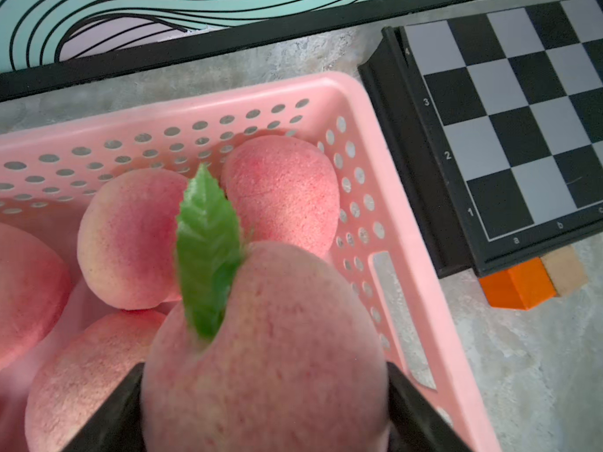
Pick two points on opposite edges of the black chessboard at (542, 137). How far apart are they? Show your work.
Physical span ~ 18.5 cm
Edge pixels: (521, 7), (560, 244)
Span in pixels = sqrt((560 - 521)**2 + (244 - 7)**2) = 240 px
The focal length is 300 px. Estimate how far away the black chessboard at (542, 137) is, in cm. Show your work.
Depth = focal length * physical span / span in pixels = 300 * 18.5 / 240 = 23.1 cm
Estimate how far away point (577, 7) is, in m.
0.254
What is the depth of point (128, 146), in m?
0.161
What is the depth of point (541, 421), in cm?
21.6
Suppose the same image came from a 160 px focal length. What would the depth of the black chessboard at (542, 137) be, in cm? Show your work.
Depth = focal length * physical span / span in pixels = 160 * 18.5 / 240 = 12.3 cm
